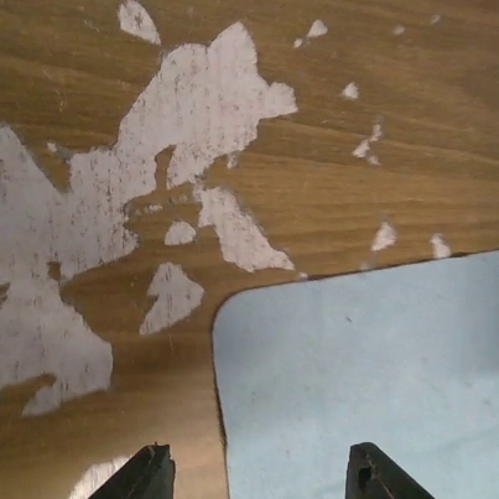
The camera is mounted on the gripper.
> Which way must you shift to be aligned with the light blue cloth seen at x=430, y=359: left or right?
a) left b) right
b
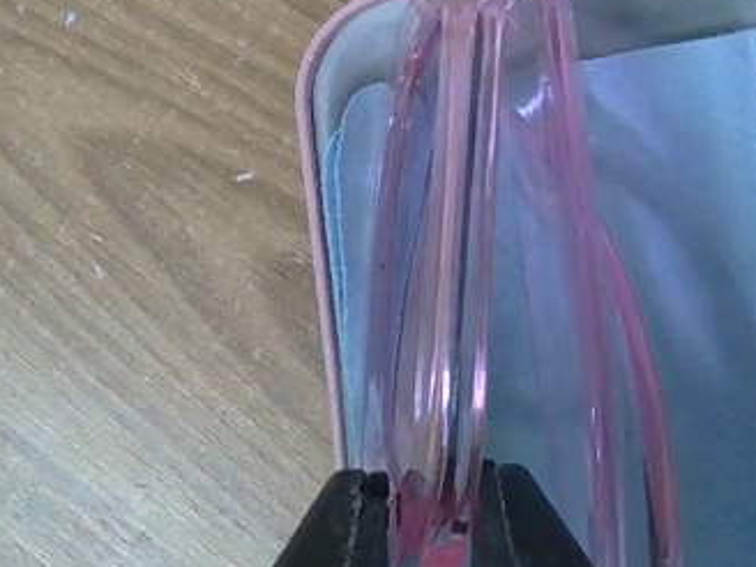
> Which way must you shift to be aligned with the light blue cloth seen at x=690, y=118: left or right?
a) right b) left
a
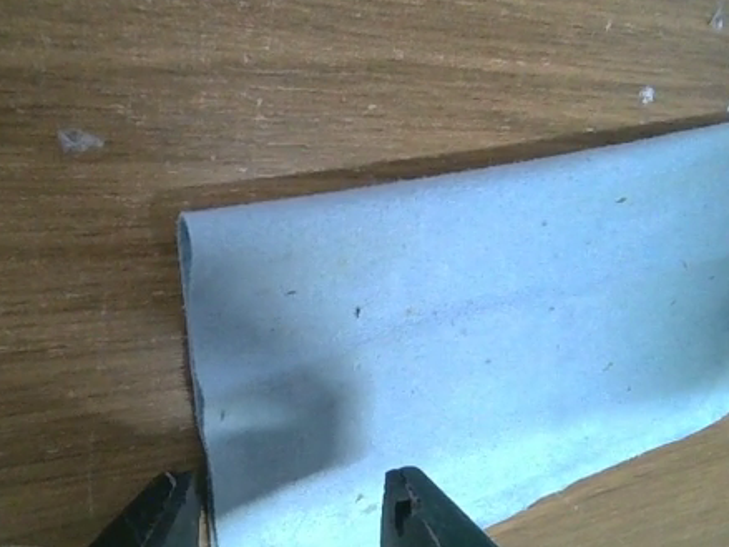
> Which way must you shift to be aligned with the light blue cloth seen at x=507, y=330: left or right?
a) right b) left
a
